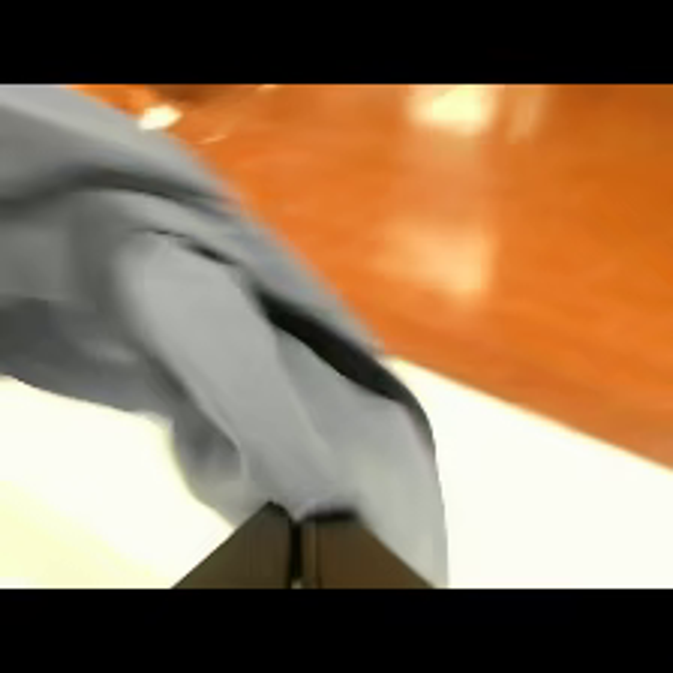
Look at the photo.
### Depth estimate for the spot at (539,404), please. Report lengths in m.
0.815 m.

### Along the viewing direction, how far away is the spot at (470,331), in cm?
87.8 cm.

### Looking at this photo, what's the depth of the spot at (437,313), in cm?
89.6 cm.

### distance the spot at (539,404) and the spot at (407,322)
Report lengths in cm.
19.7 cm.

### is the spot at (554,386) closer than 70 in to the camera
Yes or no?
Yes.

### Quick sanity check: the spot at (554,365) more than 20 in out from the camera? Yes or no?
Yes.

